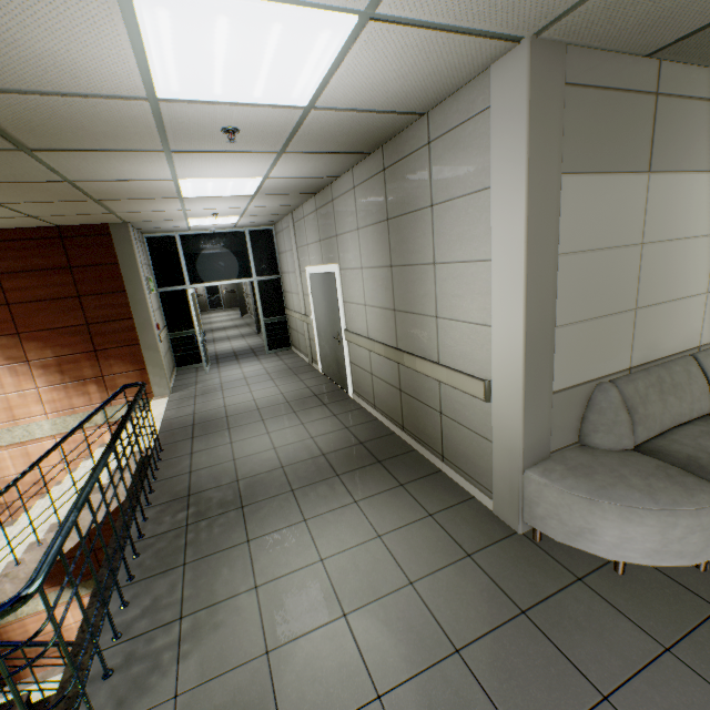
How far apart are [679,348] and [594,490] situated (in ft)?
6.19

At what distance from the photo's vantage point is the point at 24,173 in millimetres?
3271

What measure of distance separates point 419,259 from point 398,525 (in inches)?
94.8

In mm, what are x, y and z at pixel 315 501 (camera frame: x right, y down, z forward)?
(-381, 1423, 3436)

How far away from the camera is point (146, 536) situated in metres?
3.21

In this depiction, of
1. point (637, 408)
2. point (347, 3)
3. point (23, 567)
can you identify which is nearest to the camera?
point (347, 3)

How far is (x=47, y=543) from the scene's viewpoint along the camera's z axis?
180 inches

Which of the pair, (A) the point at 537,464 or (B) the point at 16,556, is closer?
(A) the point at 537,464

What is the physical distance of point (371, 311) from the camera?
4.65 m

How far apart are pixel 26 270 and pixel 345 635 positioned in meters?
7.35

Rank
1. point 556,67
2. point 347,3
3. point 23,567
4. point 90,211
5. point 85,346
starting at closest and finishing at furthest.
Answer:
point 347,3 < point 556,67 < point 23,567 < point 90,211 < point 85,346

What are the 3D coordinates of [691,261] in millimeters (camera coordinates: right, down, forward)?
(2856, -795, 3012)

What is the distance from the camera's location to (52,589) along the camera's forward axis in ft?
23.2

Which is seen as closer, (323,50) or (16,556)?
(323,50)

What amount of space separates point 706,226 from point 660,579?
2.81m

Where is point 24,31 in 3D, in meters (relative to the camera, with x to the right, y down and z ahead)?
(-1.41, -1.38, 1.52)

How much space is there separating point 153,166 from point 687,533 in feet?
16.7

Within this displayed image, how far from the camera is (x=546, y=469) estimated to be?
8.41 feet

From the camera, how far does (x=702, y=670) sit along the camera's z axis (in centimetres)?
182

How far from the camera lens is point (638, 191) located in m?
2.59

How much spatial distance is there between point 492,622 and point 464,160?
3.10 m

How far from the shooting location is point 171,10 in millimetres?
1487
